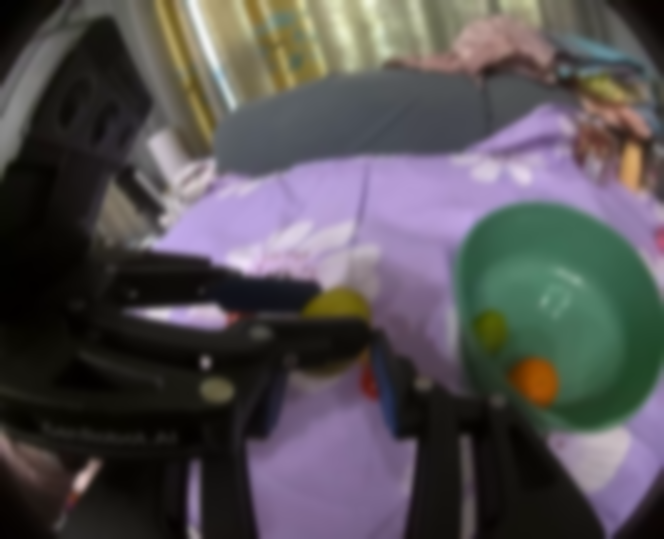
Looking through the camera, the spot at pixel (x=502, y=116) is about 383 mm away.
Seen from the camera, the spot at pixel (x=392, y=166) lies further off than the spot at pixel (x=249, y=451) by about 285 mm.
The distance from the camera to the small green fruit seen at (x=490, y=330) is 163 mm.
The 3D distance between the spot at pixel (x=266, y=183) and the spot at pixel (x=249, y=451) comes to 524 mm.
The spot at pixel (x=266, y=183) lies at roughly 544 mm from the camera.
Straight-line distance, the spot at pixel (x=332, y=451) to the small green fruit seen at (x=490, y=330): 149 mm.
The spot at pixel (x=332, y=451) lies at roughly 154 mm from the camera.
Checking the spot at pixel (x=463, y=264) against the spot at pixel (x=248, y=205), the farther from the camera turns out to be the spot at pixel (x=248, y=205).
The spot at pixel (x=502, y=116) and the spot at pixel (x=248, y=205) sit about 584 mm from each other.
